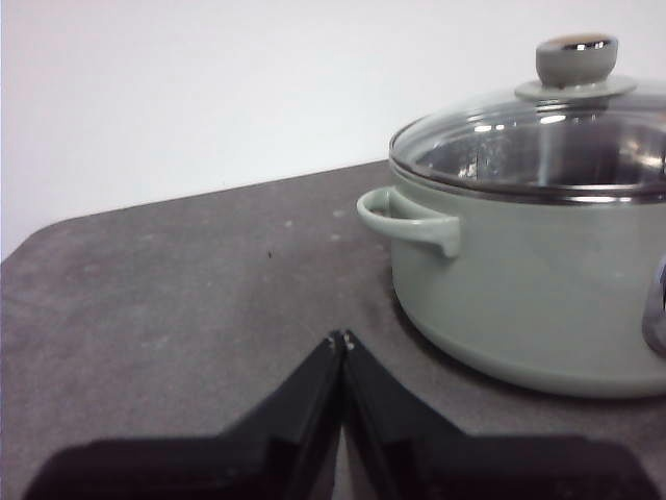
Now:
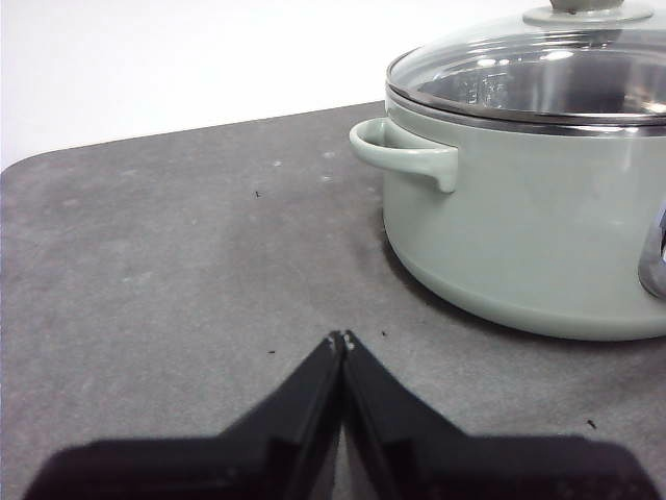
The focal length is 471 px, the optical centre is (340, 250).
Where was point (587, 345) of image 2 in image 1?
[600, 403]
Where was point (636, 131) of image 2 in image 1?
[628, 201]
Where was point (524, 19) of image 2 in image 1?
[516, 93]
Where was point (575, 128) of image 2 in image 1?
[569, 199]
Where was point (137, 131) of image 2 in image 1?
[155, 196]
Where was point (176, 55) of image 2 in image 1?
[192, 125]
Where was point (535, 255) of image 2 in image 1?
[540, 317]
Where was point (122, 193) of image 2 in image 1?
[140, 257]
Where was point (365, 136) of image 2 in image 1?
[372, 206]
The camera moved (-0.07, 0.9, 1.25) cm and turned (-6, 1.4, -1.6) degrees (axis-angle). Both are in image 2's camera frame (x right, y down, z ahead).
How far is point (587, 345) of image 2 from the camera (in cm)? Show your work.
In image 1: (600, 403)
Lens distortion: small
Without the rotation = (600, 403) rotated by (6, -1.4, 1.6) degrees = (575, 355)
Parallax in x = 575 - 587 = -12 px
Pixels from centre = 575 - 340 = 235 px
Depth = (focal length × move right - pixels from centre × move ahead) / parallax = (471 × (-0.07) - 235 × 1.25) / (-12) = (-32.97 - 293.75) / (-12) = -326.72 / (-12) = 27.2 cm
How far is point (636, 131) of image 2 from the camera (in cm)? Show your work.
In image 1: (628, 201)
Lens distortion: small
Without the rotation = (628, 201) rotated by (6, -1.4, 1.6) degrees = (619, 159)
Parallax in y = 159 - 131 = 28 px
Pixels from centre = 159 - 250 = -91 px
Depth = (focal length × move down - pixels from centre × move ahead) / parallax = (471 × 0.9 - (-91) × 1.25) / 28 = (423.9 - (-113.75)) / 28 = 537.65 / 28 = 19.2 cm
